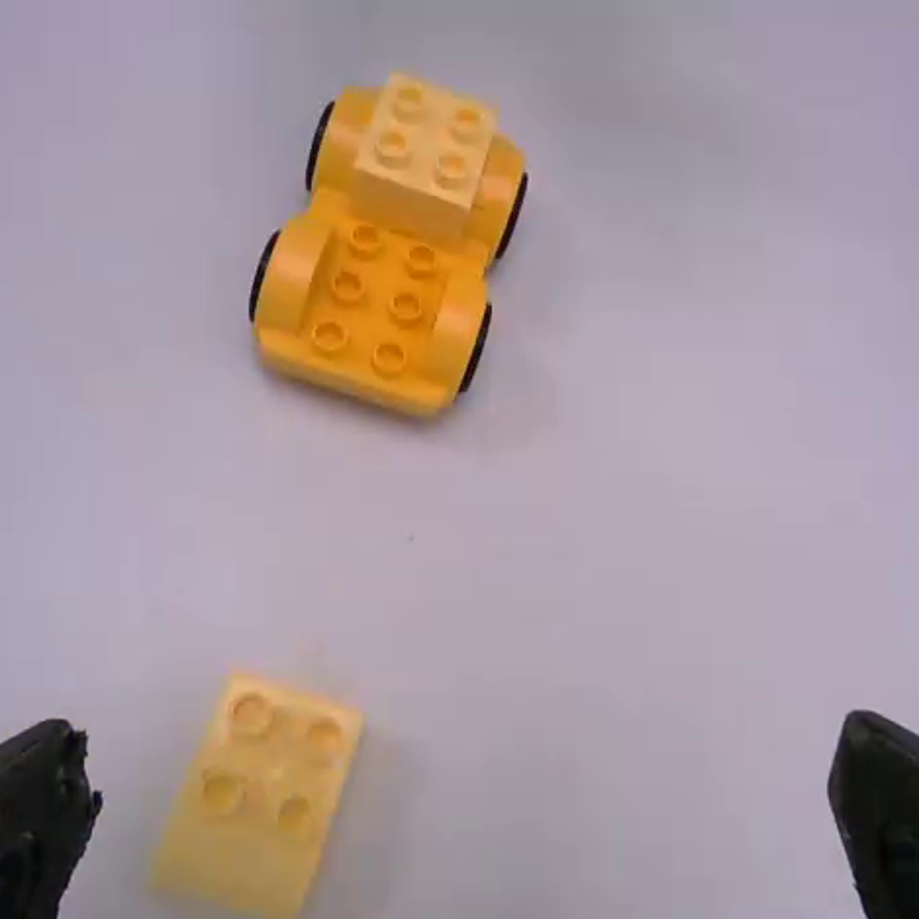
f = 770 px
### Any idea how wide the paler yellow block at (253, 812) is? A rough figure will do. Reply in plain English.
The paler yellow block at (253, 812) is roughly 3 cm across.

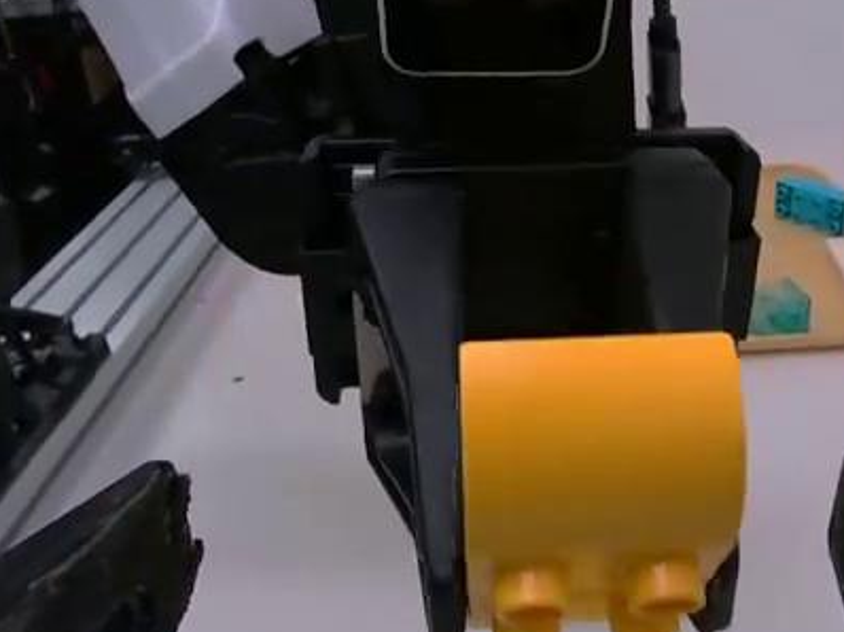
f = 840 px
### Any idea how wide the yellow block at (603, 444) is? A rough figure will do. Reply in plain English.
The yellow block at (603, 444) is roughly 3 cm across.

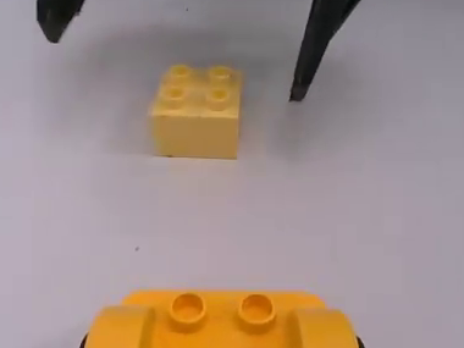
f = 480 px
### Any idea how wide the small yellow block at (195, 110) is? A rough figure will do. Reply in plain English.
The small yellow block at (195, 110) is roughly 3 cm across.

